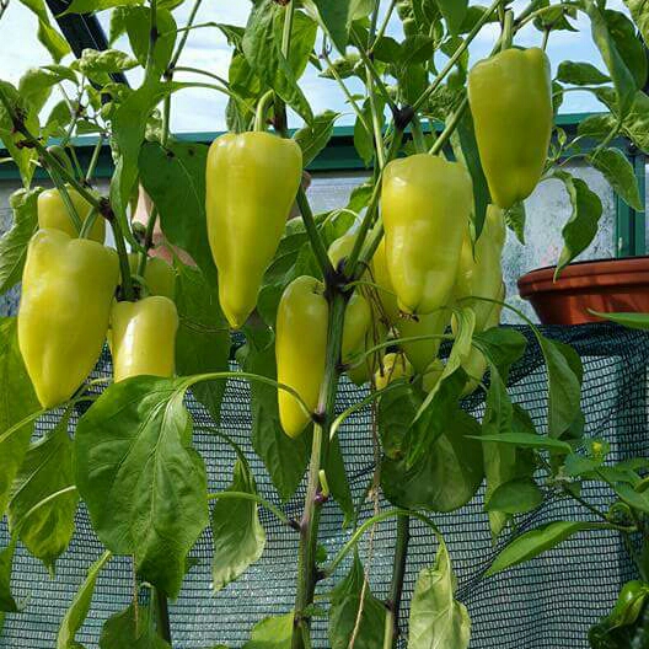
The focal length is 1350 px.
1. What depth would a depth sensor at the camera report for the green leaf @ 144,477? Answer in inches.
29.4 inches
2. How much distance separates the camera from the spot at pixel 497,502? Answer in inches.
33.0 inches
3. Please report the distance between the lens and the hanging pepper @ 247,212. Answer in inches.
30.2 inches
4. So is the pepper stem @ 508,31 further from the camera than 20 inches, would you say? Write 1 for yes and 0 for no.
1
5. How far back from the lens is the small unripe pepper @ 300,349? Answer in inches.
32.3 inches
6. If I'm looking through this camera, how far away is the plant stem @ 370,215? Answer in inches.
32.7 inches
